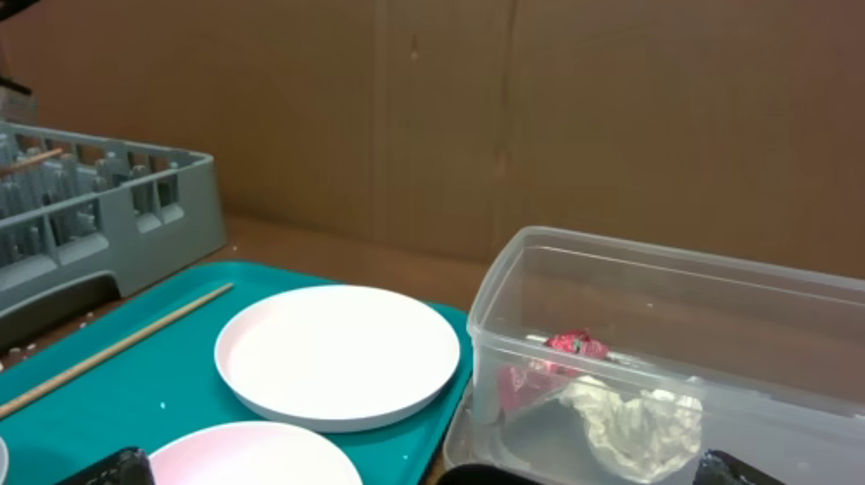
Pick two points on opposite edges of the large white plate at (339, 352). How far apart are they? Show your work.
True size ≈ 17.9 cm
Edges: (216, 358), (458, 358)
Apparent size = 458 − 216 = 242 px
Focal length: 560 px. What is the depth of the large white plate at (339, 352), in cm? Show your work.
Depth = focal length × true size ÷ apparent size = 560 × 17.9 ÷ 242 = 41.4 cm
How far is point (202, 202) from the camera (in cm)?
60.7
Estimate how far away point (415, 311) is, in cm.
48.3
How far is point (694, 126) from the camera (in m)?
0.520
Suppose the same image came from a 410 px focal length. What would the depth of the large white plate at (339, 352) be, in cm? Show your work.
Depth = focal length × true size ÷ apparent size = 410 × 17.9 ÷ 242 = 30.3 cm
